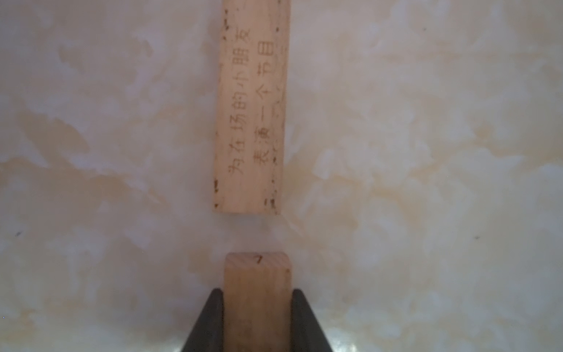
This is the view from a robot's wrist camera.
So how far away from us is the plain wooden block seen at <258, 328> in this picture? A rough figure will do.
8 cm
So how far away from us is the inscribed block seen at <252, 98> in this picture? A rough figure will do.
8 cm
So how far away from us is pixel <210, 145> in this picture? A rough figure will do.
9 cm
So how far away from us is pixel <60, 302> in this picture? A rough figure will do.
9 cm
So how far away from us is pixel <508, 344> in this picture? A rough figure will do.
12 cm
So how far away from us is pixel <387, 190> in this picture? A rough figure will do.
10 cm
